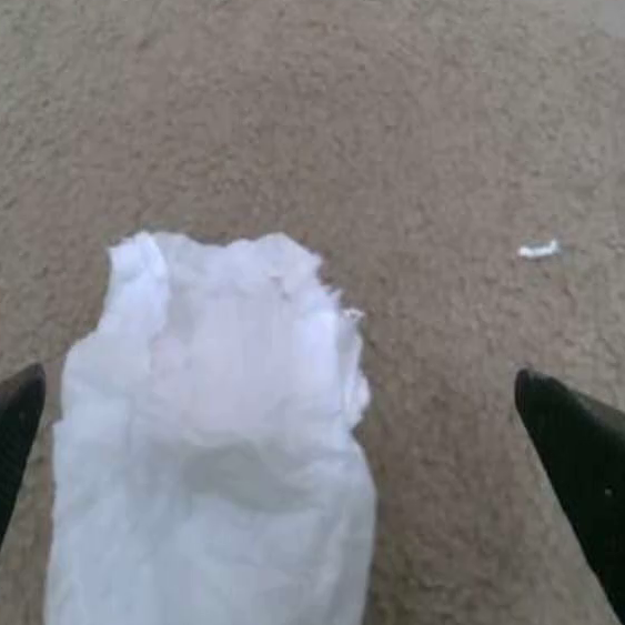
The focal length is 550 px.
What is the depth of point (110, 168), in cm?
19.4
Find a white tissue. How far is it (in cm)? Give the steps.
Pixel: (215, 496)
Endpoints: (55, 480), (372, 485)
Size in the image = √((372 − 55)² + (485 − 480)²) = 317 px
Real size ≈ 7.7 cm
Depth = focal length × real size / size in the image = 550 × 7.7 / 317 = 13.4 cm
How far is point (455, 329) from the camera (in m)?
0.169
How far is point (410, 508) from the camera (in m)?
0.150
